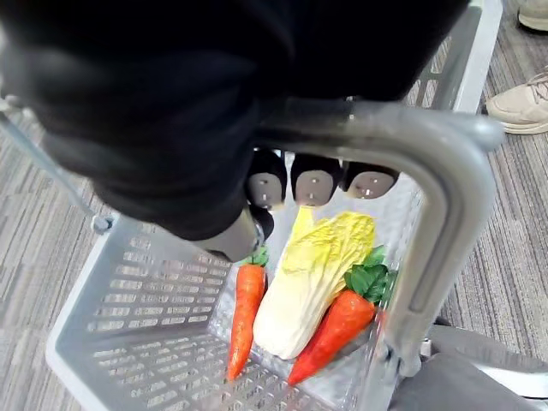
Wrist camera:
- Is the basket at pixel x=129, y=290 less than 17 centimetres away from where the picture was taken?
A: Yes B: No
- B
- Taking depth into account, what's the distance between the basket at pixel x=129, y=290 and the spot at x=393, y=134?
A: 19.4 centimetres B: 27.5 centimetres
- B
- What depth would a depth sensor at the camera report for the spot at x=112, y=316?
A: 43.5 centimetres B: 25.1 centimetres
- B
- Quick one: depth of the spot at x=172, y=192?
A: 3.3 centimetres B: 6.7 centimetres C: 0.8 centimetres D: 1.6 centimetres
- B
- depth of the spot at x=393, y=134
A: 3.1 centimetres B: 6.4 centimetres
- B
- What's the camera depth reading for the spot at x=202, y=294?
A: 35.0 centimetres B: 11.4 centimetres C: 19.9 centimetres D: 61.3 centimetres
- A
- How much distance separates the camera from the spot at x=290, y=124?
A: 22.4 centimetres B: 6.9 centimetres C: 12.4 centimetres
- B
